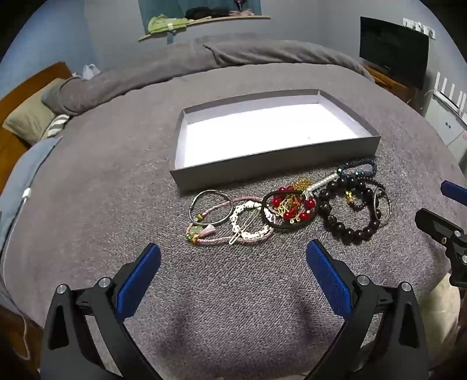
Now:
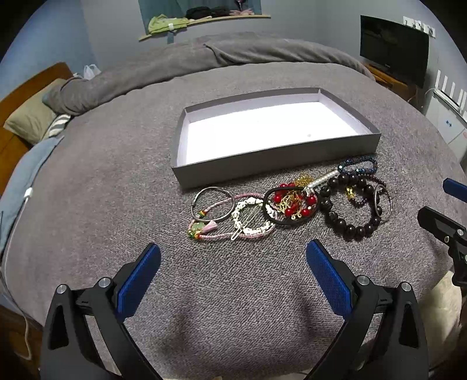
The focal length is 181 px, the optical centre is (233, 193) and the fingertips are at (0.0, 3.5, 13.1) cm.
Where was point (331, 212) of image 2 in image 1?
[330, 216]
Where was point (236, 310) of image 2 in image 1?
[234, 313]
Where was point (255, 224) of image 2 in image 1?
[253, 227]
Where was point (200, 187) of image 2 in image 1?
[198, 190]
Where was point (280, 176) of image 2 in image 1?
[278, 179]
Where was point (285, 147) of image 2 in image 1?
[285, 150]
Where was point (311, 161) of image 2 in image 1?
[310, 164]
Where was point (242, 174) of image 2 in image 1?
[241, 177]
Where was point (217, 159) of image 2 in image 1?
[216, 162]
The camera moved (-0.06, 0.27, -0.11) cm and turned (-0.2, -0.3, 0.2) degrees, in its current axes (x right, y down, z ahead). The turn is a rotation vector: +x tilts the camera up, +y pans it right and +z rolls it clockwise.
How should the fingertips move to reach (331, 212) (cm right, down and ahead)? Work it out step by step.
In image 1: (330, 216)
Lens distortion: too large to triangulate
Depth ≈ 17.0 cm
Right of the camera ≈ 10.4 cm
Down from the camera ≈ 2.1 cm
From the fingertips = (right, down, depth) − fingertips = (10.4, 2.1, 17.0) − (0.0, 3.5, 13.1) = (10.4, -1.4, 3.9) cm
Between the fingers? no
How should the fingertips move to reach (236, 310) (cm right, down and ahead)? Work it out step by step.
In image 1: (234, 313)
Lens distortion: too large to triangulate
Depth ≈ 14.0 cm
Right of the camera ≈ 0.3 cm
Down from the camera ≈ 10.7 cm
From the fingertips = (right, down, depth) − fingertips = (0.3, 10.7, 14.0) − (0.0, 3.5, 13.1) = (0.3, 7.2, 0.9) cm
Between the fingers? no
